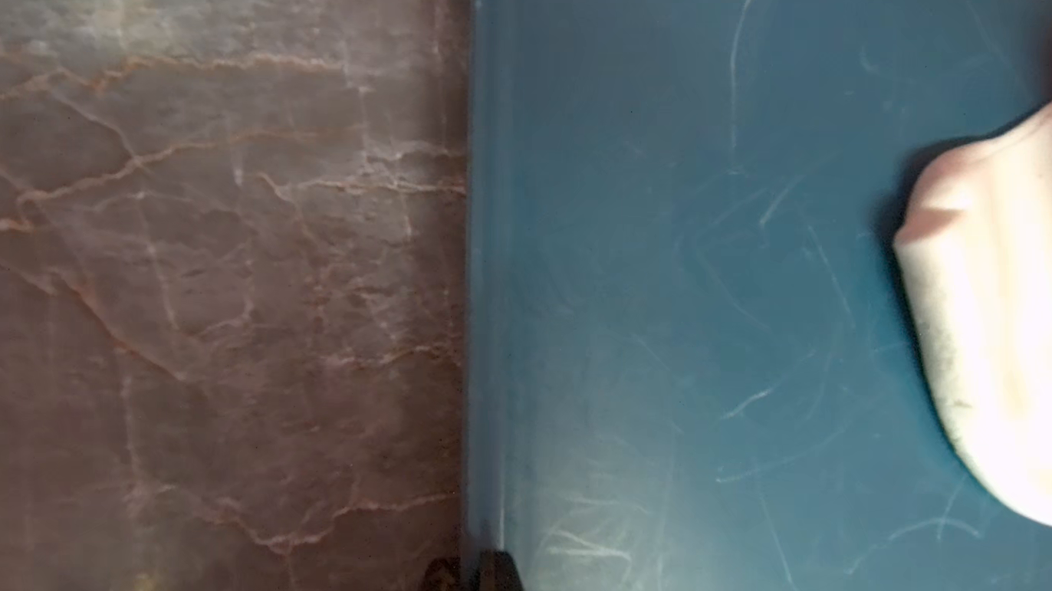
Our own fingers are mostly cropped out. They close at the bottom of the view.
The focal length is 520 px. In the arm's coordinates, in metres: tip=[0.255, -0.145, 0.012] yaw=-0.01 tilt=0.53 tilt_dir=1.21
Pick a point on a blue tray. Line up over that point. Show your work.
Blue tray: pixel (764, 11)
Spot straight below the gripper: (468, 574)
Offset right in the picture ≈ 0.061 m
Offset up in the picture ≈ 0.103 m
Picture right, in the arm's axes = (cos(yaw), sin(yaw)) = (cos(-0.01), sin(-0.01)) = (1.000, -0.010)
Picture up, in the arm's axes = (-sin(yaw), cos(yaw)) = (0.010, 1.000)
Move = offset right × picture right + offset up × picture up = 0.061 × (1.000, -0.010) + 0.103 × (0.010, 1.000) = (0.062, 0.102) m
Target = tip + move = (0.255, -0.145) + (0.062, 0.102) = (0.317, -0.043) m
Distance to move = √(0.062² + 0.102²) = 0.119 m
Lined up already (within 0.02 m)? 0.119 ≥ 0.02, so no
